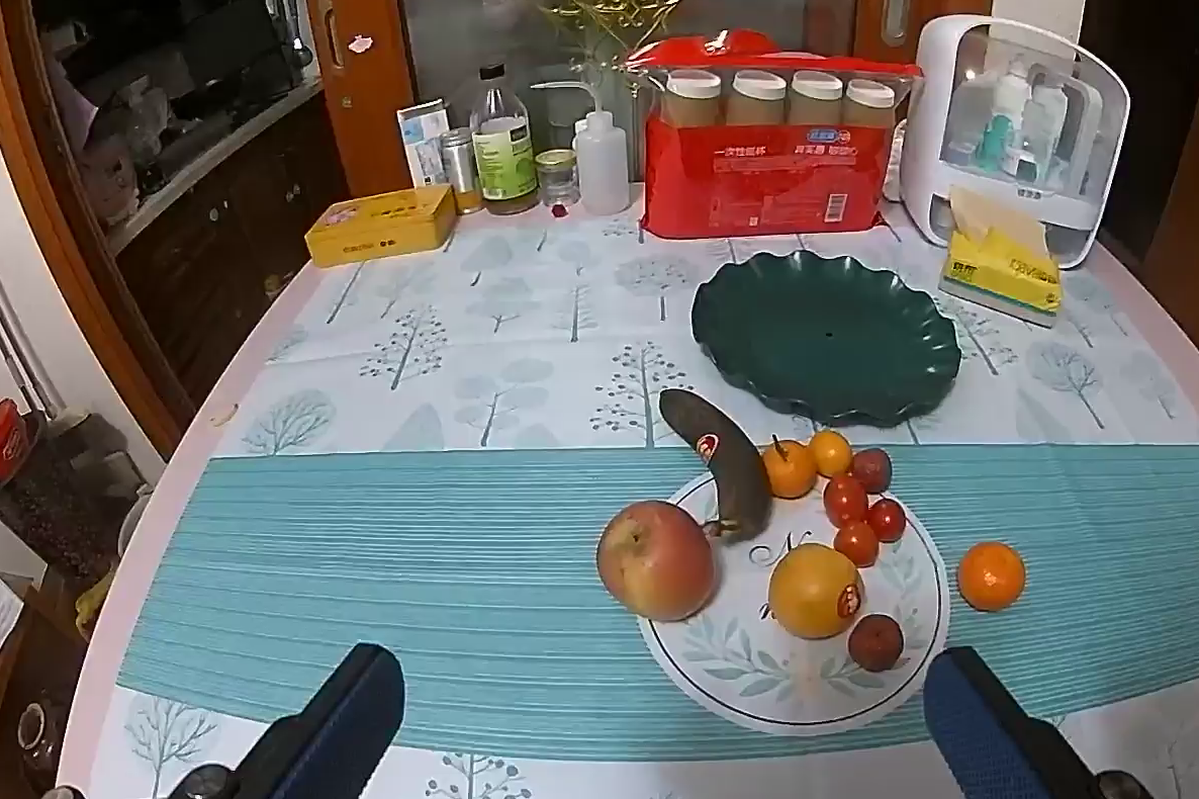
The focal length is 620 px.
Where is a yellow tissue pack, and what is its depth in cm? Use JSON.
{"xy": [1000, 262], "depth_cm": 55.9}
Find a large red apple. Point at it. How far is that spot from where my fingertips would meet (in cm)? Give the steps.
Where the fingertips would meet: at (655, 637), depth ≈ 13.1 cm
Large red apple: at (657, 563), depth ≈ 33.4 cm
Ahead = object depth - fingertip depth = 33.4 - 13.1 = 20.3 cm
Right of the fingertips ≈ 0.1 cm
Down from the fingertips ≈ 1.3 cm
Straight-line distance = √(ahead² + right² + down²) = √(20.3² + 0.1² + 1.3²) = 20.3 cm
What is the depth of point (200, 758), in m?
0.29
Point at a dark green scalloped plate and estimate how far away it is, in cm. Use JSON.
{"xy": [825, 339], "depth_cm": 53.9}
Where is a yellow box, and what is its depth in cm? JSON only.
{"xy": [393, 220], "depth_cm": 65.9}
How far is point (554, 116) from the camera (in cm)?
75.3
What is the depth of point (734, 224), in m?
0.66
